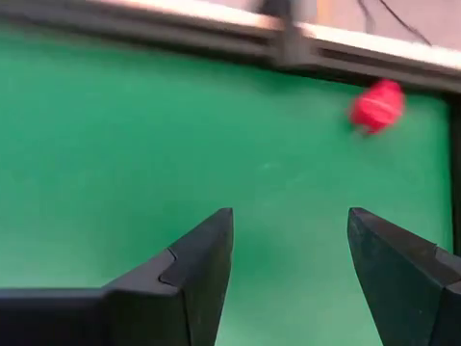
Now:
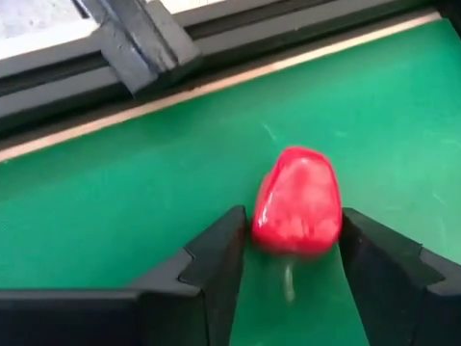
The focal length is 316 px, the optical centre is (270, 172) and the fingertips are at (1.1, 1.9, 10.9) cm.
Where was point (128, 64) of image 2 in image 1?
[277, 51]
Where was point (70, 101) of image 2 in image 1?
[237, 53]
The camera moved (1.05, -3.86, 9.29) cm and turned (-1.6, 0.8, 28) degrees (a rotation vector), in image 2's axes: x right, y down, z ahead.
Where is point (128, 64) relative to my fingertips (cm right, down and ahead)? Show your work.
Match in image 1: (277, 51)
Lens distortion: small
Without the rotation = (277, 51) rotated by (1.6, -0.8, -28) degrees = (212, 53)
Shift in x = 212 - 128 = 84 px
Pixels from centre = 212 - 270 = -58 px
Depth = (focal length * move right - pixels from centre * move ahead) / shift = (316 * 1.05 - (-58) * 9.29) / 84 = (331.8 - (-538.82)) / 84 = 870.62 / 84 = 10.4 cm
Right of the camera = (x - centre x) * depth / focal length = (128 - 270) * 10.4 / 316 = -4.7 cm
Down from the camera = (y - centre y) * depth / focal length = (64 - 172) * 10.4 / 316 = -3.6 cm
From the fingertips = (right, down, depth) - fingertips = (-4.7, -3.6, 10.4) - (1.1, 1.9, 10.9) = (-5.8, -5.5, -0.5) cm
Between the fingers? no
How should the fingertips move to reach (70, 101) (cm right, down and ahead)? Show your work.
Match in image 1: (237, 53)
Lens distortion: small
Without the rotation = (237, 53) rotated by (1.6, -0.8, -28) degrees = (178, 74)
Shift in x = 178 - 70 = 108 px
Pixels from centre = 178 - 270 = -92 px
Depth = (focal length * move right - pixels from centre * move ahead) / shift = (316 * 1.05 - (-92) * 9.29) / 108 = (331.8 - (-854.68)) / 108 = 1186.48 / 108 = 11.0 cm
Right of the camera = (x - centre x) * depth / focal length = (70 - 270) * 11.0 / 316 = -7.0 cm
Down from the camera = (y - centre y) * depth / focal length = (101 - 172) * 11.0 / 316 = -2.5 cm
From the fingertips = (right, down, depth) - fingertips = (-7.0, -2.5, 11.0) - (1.1, 1.9, 10.9) = (-8.1, -4.4, 0.1) cm
Between the fingers? no
